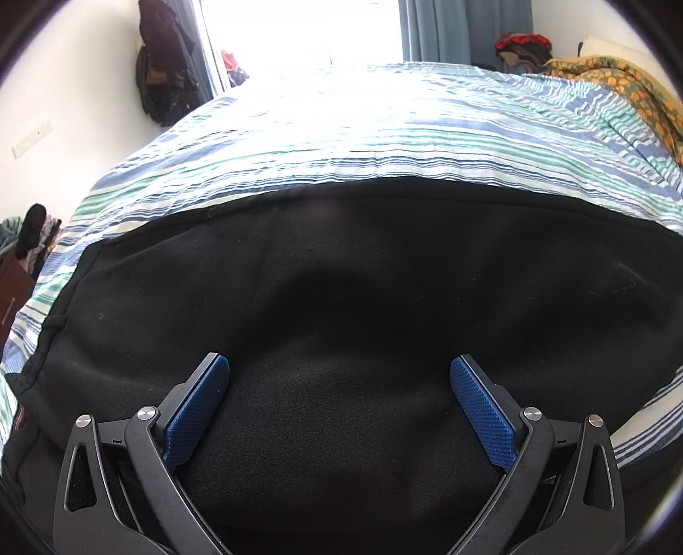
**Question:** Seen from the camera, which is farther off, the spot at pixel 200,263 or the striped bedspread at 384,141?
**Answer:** striped bedspread at 384,141

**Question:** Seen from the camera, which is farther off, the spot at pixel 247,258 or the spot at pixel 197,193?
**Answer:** spot at pixel 197,193

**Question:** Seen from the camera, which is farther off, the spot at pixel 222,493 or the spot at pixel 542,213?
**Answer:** spot at pixel 542,213

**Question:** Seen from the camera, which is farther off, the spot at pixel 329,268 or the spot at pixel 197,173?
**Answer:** spot at pixel 197,173

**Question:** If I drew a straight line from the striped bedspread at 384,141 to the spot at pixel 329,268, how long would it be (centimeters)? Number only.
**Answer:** 21.8

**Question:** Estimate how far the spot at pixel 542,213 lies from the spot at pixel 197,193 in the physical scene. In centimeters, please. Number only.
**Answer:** 33.9

